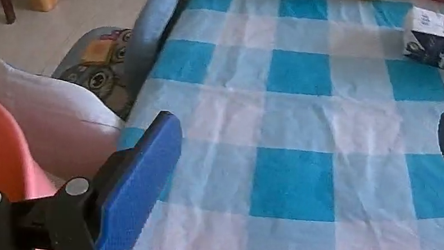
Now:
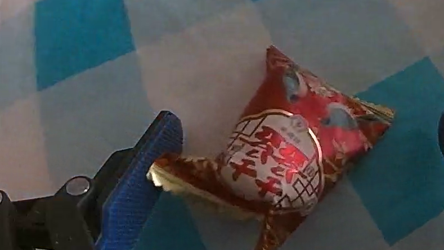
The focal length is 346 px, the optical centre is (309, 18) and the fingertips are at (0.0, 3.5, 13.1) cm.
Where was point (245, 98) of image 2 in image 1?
out of view
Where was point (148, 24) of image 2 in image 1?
[347, 208]
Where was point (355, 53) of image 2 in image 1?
out of view
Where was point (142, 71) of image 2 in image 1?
[335, 237]
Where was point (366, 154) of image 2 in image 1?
out of view
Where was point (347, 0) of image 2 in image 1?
out of view
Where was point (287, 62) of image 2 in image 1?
out of view
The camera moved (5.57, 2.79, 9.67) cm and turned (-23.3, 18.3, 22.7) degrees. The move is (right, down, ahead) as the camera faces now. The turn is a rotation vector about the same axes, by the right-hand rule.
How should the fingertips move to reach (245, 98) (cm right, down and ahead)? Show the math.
Same point in image 1: out of view, so can't triangulate
Estimated depth ≈ 12.6 cm
Right of the camera = (x - centre x) * depth / focal length = (245 - 309) * 12.6 / 346 = -2.3 cm
Down from the camera = (y - centre y) * depth / focal length = (98 - 18) * 12.6 / 346 = 2.9 cm
From the fingertips = (right, down, depth) - fingertips = (-2.3, 2.9, 12.6) - (0.0, 3.5, 13.1) = (-2.3, -0.6, -0.5) cm
Is that point where the fingertips would close? maybe
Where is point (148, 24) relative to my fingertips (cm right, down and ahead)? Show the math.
Same point in image 1: (347, 208)
Lens distortion: too large to triangulate
Estimated depth ≈ 14.2 cm
Right of the camera ≈ -7.1 cm
Down from the camera ≈ 0.3 cm
From the fingertips = (right, down, depth) - fingertips = (-7.1, 0.3, 14.2) - (0.0, 3.5, 13.1) = (-7.1, -3.2, 1.1) cm
Is that point where the fingertips would close? no
